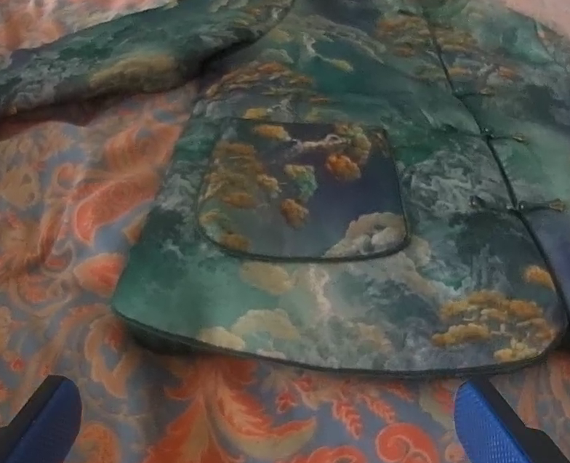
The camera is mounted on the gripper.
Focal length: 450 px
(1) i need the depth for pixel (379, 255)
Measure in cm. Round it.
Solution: approximately 27 cm
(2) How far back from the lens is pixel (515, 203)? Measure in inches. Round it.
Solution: approximately 12 in
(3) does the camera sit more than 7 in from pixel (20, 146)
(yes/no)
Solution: yes
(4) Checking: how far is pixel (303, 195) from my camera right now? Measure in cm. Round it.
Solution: approximately 30 cm
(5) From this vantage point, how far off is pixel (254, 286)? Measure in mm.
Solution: approximately 255 mm
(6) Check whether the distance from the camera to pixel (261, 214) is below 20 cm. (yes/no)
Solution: no
